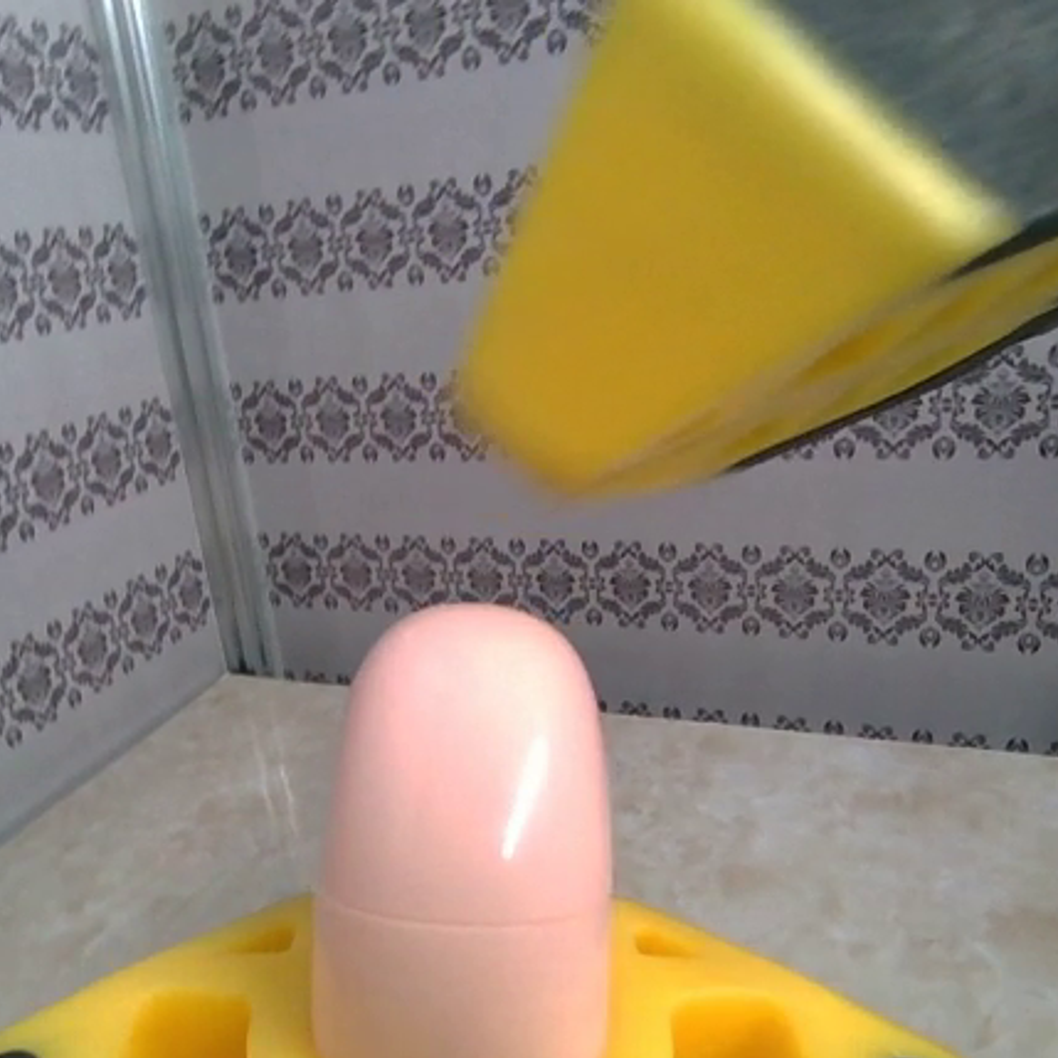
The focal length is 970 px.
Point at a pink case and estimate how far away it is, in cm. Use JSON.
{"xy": [464, 869], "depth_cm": 6.0}
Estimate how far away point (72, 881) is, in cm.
58.1
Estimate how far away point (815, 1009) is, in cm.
6.9
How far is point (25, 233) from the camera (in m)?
0.667
